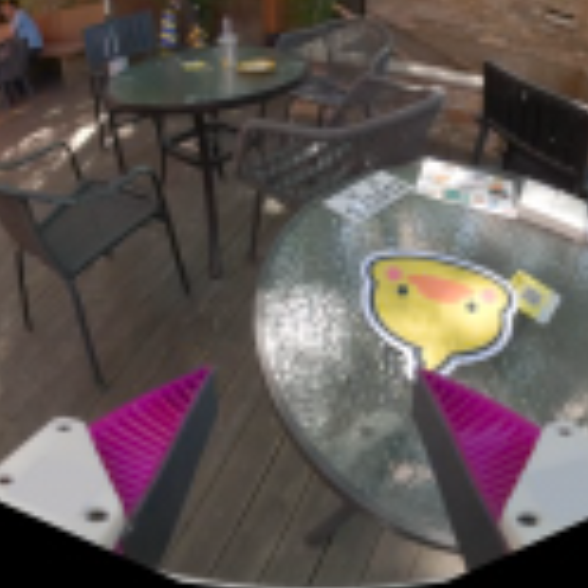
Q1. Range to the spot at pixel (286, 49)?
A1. It's about 196.6 cm away.

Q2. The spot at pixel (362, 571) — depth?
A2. 89.9 cm, roughly.

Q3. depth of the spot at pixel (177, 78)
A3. The spot at pixel (177, 78) sits about 131.6 cm away.

